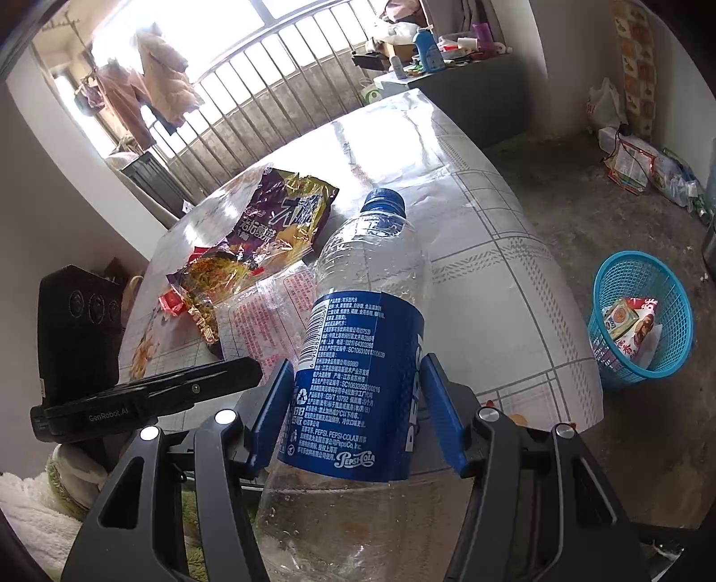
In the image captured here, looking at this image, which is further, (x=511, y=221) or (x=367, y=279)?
(x=511, y=221)

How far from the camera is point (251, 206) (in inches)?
13.33

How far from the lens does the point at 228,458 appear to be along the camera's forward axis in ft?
0.203

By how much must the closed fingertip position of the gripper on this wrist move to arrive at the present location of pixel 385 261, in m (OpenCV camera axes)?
(0.013, -0.053, 0.001)

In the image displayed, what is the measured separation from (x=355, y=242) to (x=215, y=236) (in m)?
0.357

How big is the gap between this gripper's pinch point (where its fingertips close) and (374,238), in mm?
67

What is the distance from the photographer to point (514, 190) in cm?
81.1

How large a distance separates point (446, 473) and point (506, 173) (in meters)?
1.094

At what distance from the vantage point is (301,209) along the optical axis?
11.25 inches

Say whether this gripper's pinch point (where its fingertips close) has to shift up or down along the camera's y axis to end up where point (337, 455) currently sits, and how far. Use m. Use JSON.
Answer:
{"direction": "down", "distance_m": 0.020}

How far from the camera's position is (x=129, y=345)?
367 mm

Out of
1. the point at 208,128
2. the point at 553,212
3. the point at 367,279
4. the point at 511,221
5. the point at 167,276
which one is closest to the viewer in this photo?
the point at 367,279

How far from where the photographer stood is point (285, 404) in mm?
105

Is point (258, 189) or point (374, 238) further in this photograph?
point (258, 189)

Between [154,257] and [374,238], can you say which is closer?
[374,238]

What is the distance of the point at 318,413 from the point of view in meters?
0.096

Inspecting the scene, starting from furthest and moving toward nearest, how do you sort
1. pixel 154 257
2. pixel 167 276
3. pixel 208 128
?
pixel 208 128 → pixel 154 257 → pixel 167 276

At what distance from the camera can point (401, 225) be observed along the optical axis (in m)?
0.146

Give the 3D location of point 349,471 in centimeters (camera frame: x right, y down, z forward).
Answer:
(-0.2, 6.3, 8.4)

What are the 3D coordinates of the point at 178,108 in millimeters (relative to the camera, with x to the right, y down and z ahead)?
(-1142, -1209, 1186)

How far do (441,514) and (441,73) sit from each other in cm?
114.7

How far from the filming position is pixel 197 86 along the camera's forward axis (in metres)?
1.496

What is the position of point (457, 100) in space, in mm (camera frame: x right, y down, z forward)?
(396, -759, 817)

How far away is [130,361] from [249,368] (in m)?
0.368

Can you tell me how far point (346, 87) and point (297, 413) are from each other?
2467 mm

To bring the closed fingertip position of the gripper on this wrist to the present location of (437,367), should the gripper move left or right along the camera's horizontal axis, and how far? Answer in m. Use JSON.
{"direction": "right", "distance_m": 0.033}

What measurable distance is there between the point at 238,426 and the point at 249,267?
234 millimetres
